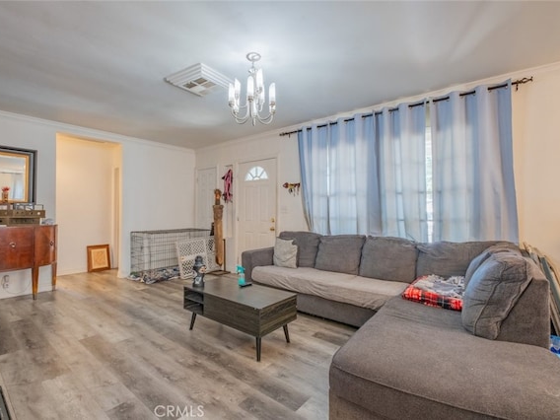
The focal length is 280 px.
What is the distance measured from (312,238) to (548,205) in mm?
2397

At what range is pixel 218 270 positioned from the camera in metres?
5.39

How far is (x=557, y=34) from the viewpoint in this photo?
2.25 meters

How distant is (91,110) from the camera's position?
3.64 meters

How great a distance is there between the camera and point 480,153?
2.90m

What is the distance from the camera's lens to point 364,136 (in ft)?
12.1

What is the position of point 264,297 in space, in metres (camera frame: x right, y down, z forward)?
(-0.14, 0.77, 2.50)

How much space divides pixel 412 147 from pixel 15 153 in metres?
5.18

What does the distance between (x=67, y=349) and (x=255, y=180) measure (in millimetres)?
3418

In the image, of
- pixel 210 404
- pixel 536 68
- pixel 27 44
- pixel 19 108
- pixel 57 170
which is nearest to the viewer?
pixel 210 404

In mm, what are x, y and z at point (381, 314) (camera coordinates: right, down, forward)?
(727, 753, 2091)

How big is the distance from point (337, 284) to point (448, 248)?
1148 millimetres

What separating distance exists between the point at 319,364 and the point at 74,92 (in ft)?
12.1

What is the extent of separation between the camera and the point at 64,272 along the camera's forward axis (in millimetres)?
4911

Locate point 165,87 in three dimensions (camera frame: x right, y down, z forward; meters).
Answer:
(-1.22, -1.30, 2.97)

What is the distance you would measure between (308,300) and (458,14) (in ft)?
9.03

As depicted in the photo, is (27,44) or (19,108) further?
(19,108)

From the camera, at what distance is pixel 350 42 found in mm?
2248

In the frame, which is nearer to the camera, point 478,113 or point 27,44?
point 27,44

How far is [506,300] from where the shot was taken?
161 cm

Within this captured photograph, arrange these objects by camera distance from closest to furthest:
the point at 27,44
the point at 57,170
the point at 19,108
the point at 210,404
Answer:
the point at 210,404, the point at 27,44, the point at 19,108, the point at 57,170

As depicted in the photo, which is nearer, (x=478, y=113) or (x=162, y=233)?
(x=478, y=113)

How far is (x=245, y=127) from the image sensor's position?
15.0ft
